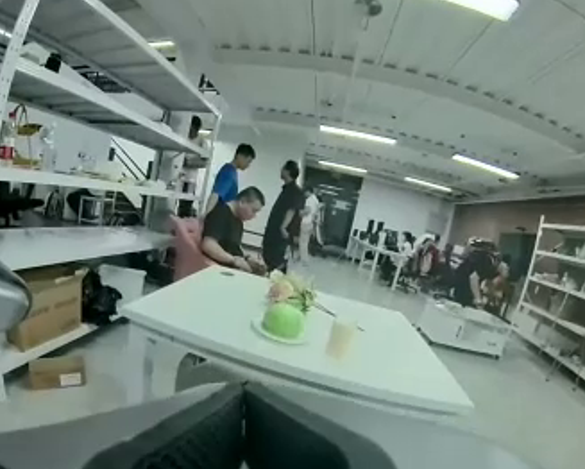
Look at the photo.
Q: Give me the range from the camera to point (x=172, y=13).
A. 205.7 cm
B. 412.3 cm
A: A.
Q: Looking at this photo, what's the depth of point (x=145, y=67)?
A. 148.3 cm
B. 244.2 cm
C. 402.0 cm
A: A.
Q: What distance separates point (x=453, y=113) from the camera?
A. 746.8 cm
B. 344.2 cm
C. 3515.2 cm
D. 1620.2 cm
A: B.
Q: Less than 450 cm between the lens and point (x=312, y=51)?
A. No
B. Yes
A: B.
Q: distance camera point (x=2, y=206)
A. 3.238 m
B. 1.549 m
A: B.
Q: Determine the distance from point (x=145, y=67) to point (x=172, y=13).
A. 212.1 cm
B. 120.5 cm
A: B.
